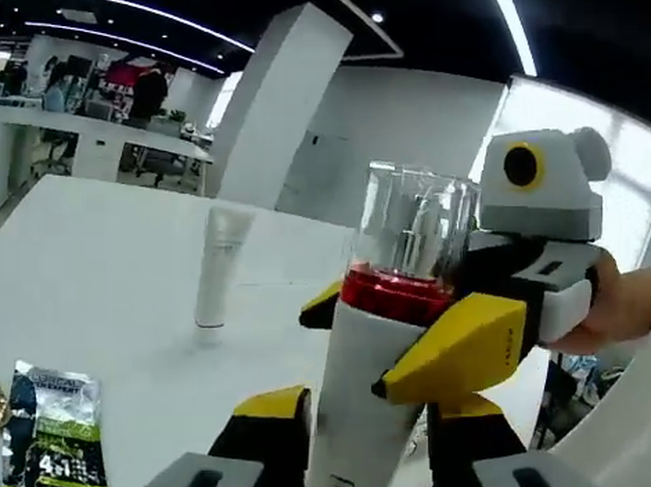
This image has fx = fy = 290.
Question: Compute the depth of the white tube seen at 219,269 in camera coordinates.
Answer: around 1.1 feet

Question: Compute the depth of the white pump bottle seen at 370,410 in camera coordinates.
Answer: around 0.3 feet

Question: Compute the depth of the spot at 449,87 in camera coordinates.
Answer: around 8.3 feet

